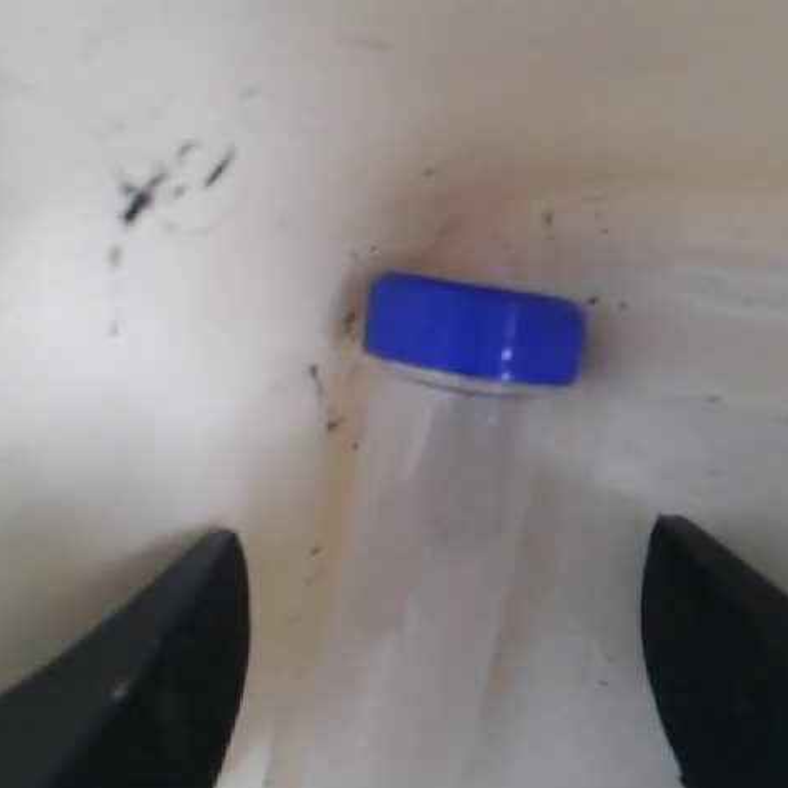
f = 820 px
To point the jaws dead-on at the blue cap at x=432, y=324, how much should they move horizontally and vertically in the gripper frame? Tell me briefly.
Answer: 0.1 cm left and 4.1 cm up in the tool frame.
